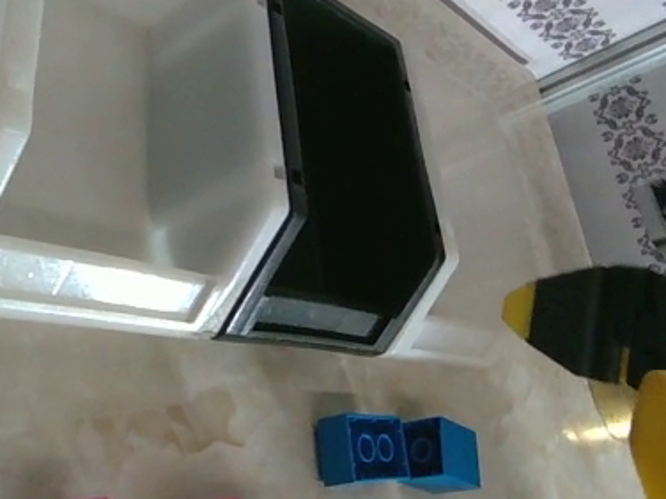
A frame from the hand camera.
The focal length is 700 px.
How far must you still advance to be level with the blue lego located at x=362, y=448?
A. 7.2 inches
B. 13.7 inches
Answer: A. 7.2 inches
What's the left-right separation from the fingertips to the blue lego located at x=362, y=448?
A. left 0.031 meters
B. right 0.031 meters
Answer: B. right 0.031 meters
